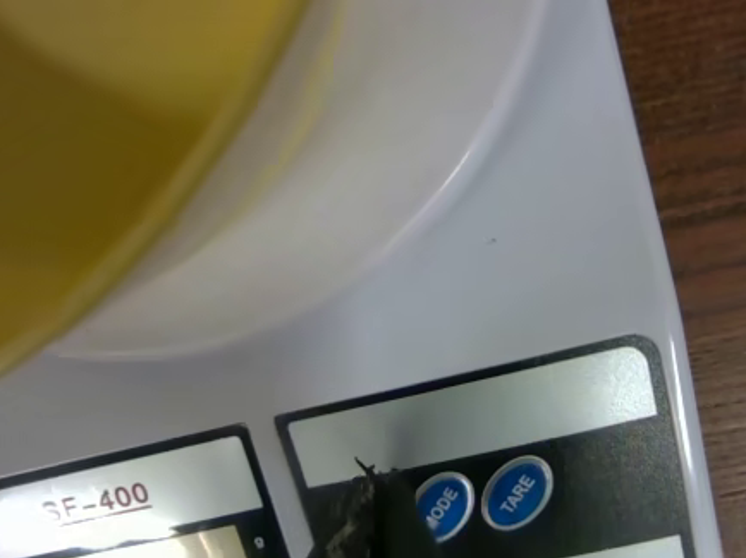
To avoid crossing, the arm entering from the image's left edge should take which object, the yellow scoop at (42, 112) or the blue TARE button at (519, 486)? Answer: The yellow scoop.
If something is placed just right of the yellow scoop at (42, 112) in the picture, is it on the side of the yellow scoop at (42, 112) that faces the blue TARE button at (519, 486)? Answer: Yes.
